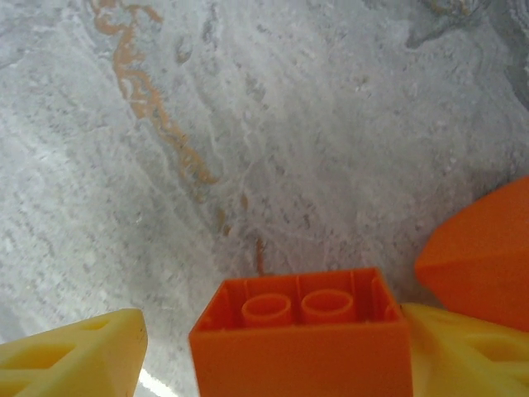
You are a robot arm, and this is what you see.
Question: Which of the orange oblong brick at (473,264) or the small orange square plastic brick at (326,334) leaves more empty space between itself and the bottom of the image?
Options: the small orange square plastic brick | the orange oblong brick
Answer: the orange oblong brick

Question: If the image were mirrored left-to-right, which side would the orange oblong brick at (473,264) be on relative to the small orange square plastic brick at (326,334), right or left?
Options: right | left
Answer: left

Question: Turn the picture upside down. Is the orange oblong brick at (473,264) now to the right or left of the small orange square plastic brick at (326,334)?
Options: left | right
Answer: left

